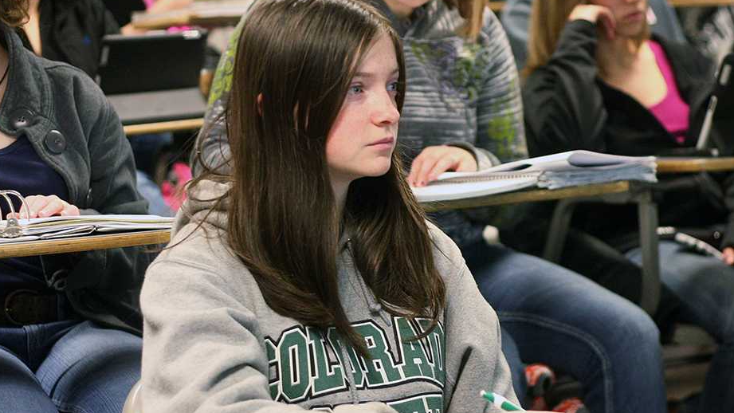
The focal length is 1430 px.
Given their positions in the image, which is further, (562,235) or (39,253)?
(562,235)

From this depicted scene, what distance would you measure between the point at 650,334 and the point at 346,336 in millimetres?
1259

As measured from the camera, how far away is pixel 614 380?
2.71m

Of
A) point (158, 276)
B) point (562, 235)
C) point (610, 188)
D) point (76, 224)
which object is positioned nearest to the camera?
point (158, 276)

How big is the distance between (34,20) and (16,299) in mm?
1020

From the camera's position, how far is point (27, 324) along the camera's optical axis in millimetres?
2295

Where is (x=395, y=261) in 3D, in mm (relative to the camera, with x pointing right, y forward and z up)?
(33, 1660, -64)

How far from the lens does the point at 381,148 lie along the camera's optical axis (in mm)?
1617

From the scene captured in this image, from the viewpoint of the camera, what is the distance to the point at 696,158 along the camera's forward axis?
300 centimetres

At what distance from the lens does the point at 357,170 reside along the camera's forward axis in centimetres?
162

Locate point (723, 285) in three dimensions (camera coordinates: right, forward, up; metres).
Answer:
(0.76, 3.04, -0.17)

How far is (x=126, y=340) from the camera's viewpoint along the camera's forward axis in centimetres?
228

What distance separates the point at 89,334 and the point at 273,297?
810mm

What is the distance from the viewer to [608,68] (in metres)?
3.36

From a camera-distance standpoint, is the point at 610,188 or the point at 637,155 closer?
the point at 610,188

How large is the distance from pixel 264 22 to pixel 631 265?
1578 millimetres

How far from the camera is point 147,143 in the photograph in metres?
3.74

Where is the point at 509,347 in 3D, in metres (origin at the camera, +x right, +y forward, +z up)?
(0.26, 2.59, -0.26)

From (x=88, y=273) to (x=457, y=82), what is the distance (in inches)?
33.5

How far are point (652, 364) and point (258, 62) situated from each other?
1362mm

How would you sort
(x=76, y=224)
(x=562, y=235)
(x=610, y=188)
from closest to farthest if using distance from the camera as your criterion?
(x=76, y=224) < (x=610, y=188) < (x=562, y=235)

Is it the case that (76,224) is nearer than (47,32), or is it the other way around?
(76,224)

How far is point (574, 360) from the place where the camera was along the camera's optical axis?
8.99 ft
